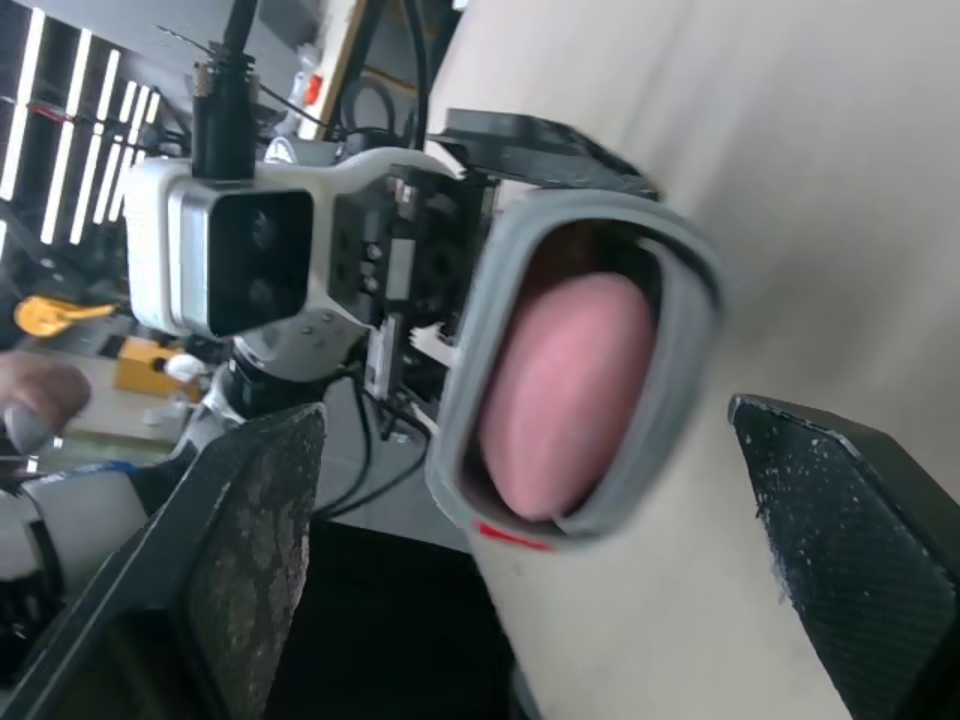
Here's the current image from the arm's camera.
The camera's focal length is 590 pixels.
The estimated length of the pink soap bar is 44 mm.
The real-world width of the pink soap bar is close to 24 mm.
